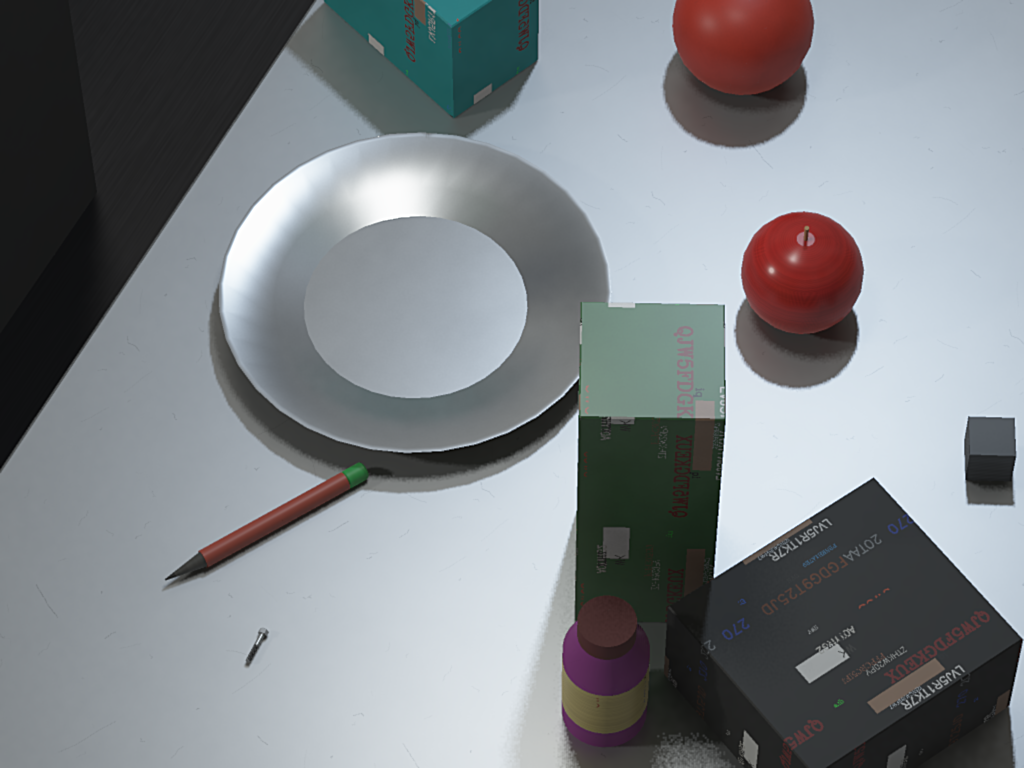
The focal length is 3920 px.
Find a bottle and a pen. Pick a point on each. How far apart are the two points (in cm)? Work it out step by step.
Bottle: pixel (605, 673), depth ≈ 197.5 cm
Pen: pixel (274, 519), depth ≈ 209.8 cm
Gap in the image plane ≈ 18.9 cm
Depth gap = 209.8 - 197.5 = 12.3 cm
Distance = √(gap in the image plane² + depth gap²) = √(18.9² + 12.3²) = 22.5 cm
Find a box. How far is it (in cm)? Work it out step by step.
Pixel: (649, 451)
Edges: (577, 460), (722, 463)
Size in the image = √((722 - 577)² + (463 - 460)²) = 145 px
Real size ≈ 7.2 cm
Distance from the camera = focal length × real size / size in the image = 3920 × 7.2 / 145 = 194.6 cm
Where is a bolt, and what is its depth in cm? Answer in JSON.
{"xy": [257, 643], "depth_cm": 206.2}
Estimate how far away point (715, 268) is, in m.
2.202
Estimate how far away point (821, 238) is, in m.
2.137
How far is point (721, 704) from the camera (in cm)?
200.4
